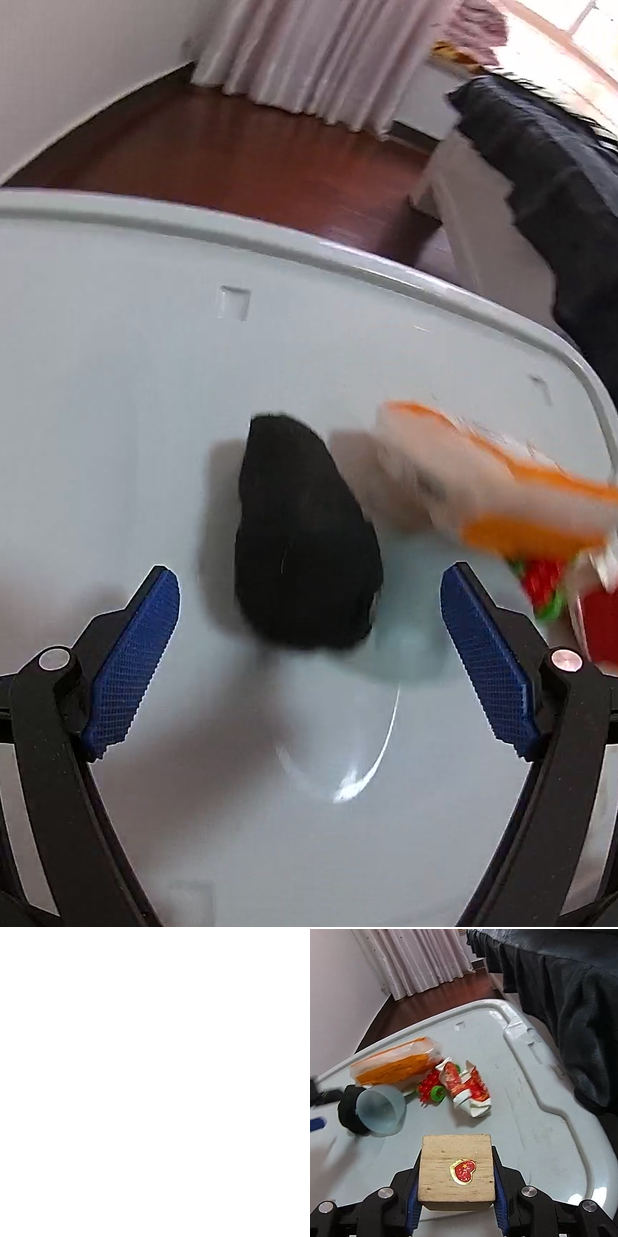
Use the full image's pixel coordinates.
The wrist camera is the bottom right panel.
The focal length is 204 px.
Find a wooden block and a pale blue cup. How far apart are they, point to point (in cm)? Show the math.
Wooden block: pixel (456, 1171), depth ≈ 8.9 cm
Pale blue cup: pixel (382, 1112), depth ≈ 25.9 cm
Difference across the image ≈ 10.3 cm
Depth difference = 25.9 - 8.9 = 17.0 cm
Distance = √(difference across the image² + depth difference²) = √(10.3² + 17.0²) = 19.9 cm
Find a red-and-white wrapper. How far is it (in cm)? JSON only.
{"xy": [467, 1090], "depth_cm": 20.9}
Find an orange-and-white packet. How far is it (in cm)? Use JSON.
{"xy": [394, 1065], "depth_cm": 23.0}
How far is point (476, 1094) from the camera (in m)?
0.211
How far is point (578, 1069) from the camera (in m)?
0.174
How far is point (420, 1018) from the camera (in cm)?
137.7
